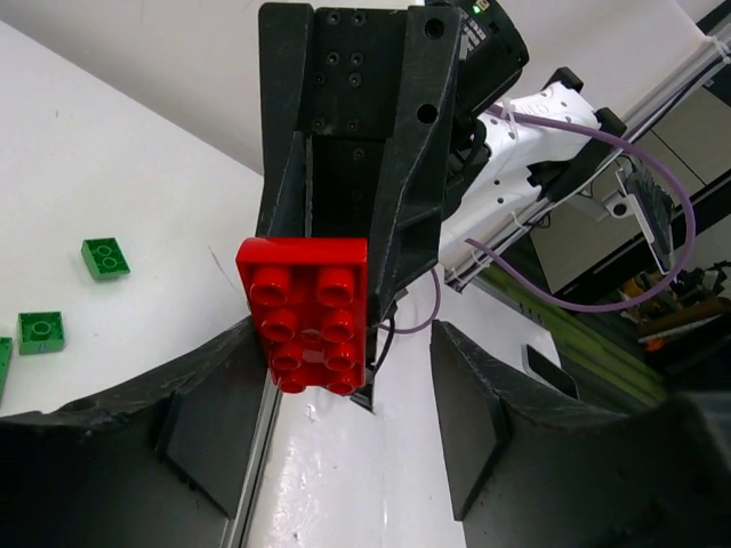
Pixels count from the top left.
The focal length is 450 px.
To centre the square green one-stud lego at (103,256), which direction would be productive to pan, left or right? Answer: left
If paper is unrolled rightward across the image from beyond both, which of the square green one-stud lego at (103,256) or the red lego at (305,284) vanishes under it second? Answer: the red lego
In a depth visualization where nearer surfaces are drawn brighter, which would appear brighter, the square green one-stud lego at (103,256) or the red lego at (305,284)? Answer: the red lego
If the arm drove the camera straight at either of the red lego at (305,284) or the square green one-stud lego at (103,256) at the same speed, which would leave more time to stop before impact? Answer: the square green one-stud lego
